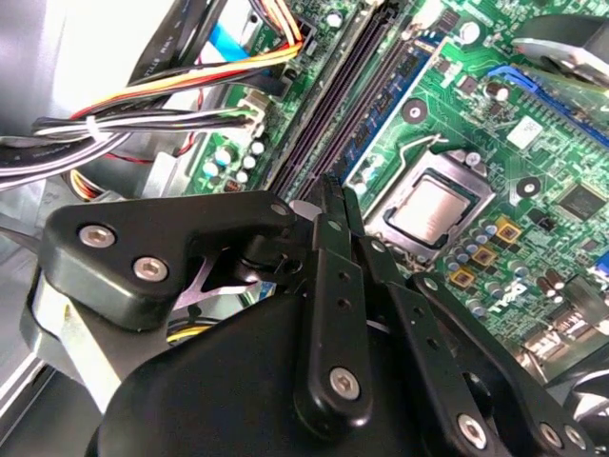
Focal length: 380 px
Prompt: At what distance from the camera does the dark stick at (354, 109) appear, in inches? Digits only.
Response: 7.0

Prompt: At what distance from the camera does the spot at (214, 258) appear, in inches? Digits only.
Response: 4.1

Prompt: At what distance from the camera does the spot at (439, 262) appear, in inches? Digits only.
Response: 8.6

